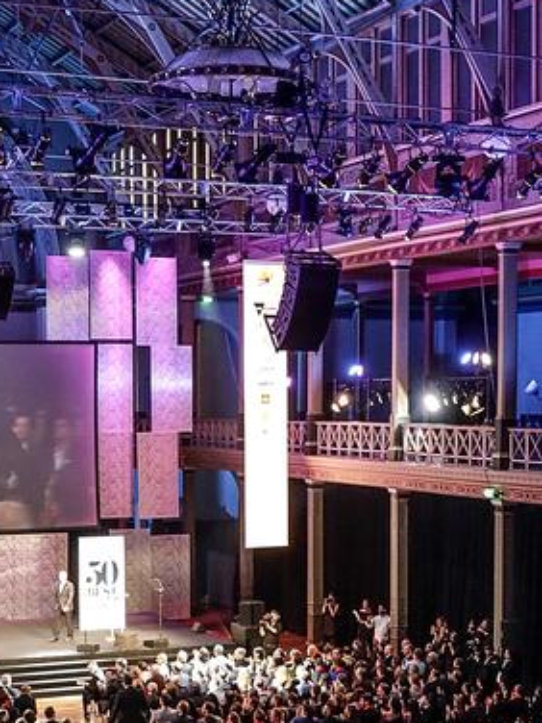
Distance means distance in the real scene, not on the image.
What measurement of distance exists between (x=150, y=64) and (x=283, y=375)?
424 inches

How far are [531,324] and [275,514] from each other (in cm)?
863

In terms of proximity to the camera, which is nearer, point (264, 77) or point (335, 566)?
point (264, 77)

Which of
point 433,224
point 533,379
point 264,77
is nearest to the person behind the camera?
point 264,77

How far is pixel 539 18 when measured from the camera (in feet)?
72.3

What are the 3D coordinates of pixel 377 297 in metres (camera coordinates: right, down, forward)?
(2.47, -1.48, 32.08)

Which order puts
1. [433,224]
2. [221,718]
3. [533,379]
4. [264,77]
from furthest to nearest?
[533,379] → [433,224] → [221,718] → [264,77]

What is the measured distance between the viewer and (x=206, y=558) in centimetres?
3324

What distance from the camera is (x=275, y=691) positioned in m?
20.2

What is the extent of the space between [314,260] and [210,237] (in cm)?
626

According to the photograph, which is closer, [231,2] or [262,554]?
[231,2]

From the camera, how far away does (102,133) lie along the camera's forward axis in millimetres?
18414

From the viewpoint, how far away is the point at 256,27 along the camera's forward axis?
26.2 metres

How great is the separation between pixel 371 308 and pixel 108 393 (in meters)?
7.62

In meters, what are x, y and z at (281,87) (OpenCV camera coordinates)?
(0.11, -2.74, 14.08)

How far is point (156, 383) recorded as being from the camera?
29.3 metres

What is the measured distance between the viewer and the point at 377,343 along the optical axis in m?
33.5

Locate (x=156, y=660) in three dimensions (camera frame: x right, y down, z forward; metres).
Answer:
(-1.98, 5.18, 23.73)

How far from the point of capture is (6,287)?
24043 mm

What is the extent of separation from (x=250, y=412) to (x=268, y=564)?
32.1ft

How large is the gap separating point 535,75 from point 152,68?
1125 cm

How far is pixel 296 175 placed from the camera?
19.8 m
